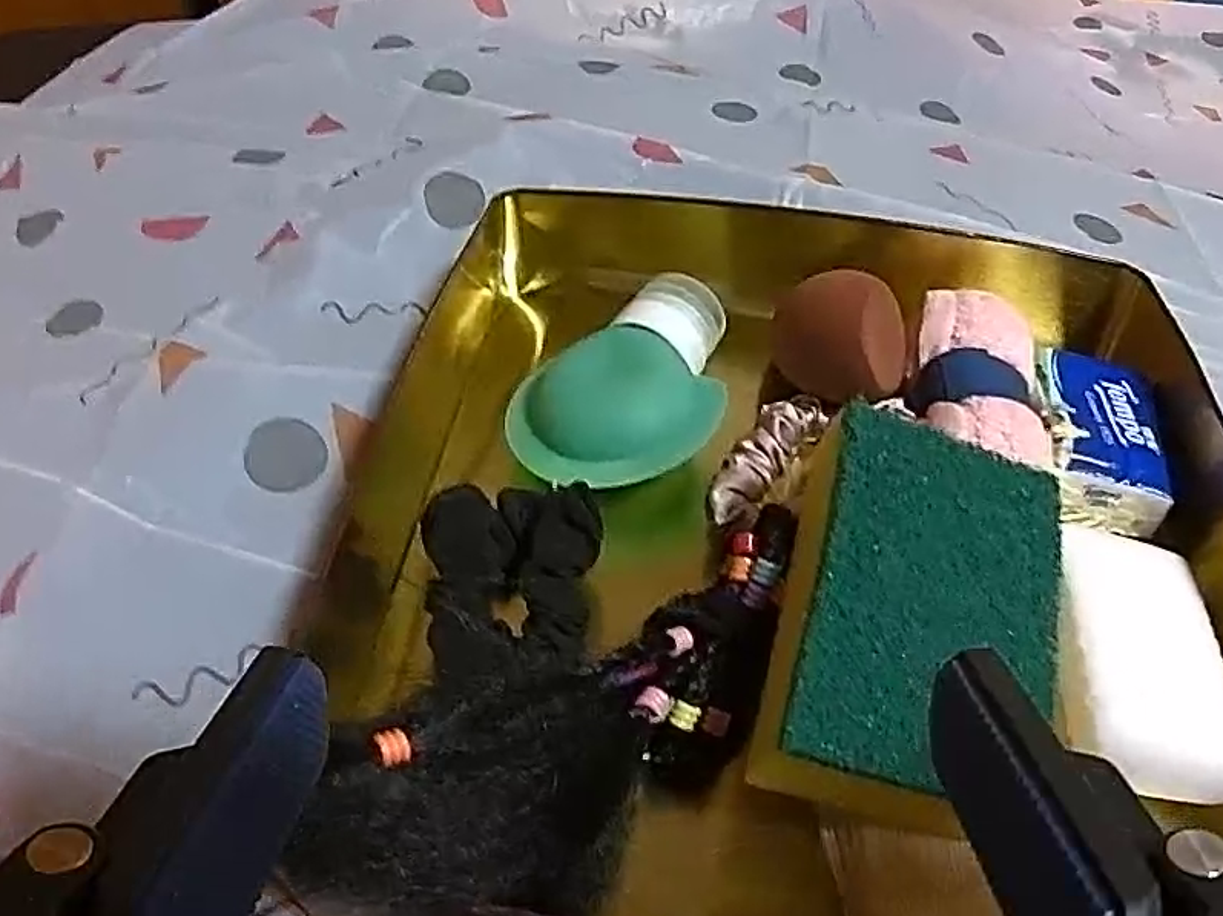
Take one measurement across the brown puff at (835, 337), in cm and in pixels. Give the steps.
Actual size ≈ 4.8 cm
Edge pixels: (771, 346), (905, 329)
Apparent size = √((905 - 771)² + (346 - 329)²) = 135 px
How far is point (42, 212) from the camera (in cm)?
44.7
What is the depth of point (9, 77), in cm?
61.5
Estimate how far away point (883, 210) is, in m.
0.47
